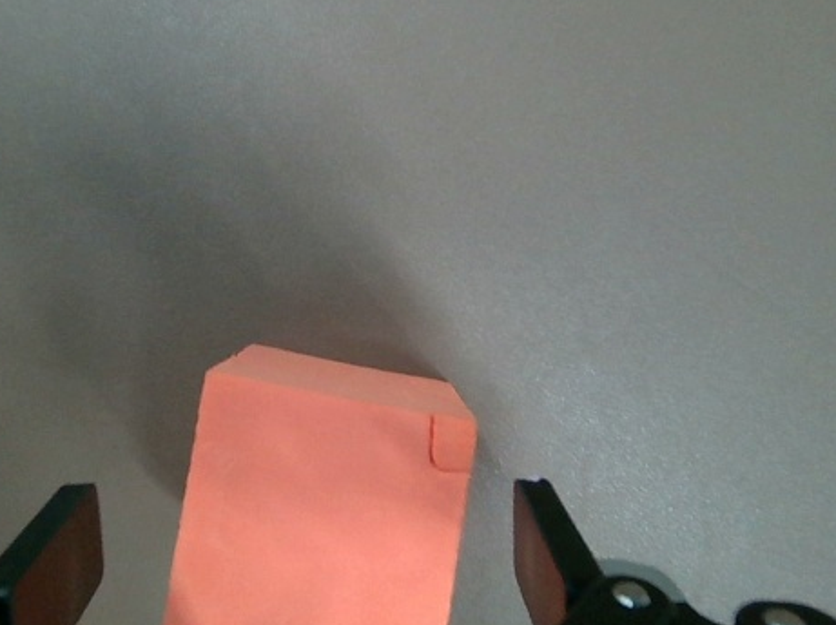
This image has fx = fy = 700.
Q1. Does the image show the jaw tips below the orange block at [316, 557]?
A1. no

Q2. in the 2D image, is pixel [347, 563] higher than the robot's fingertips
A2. no

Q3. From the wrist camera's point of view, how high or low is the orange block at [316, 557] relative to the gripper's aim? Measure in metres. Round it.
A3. 0.01 meters down

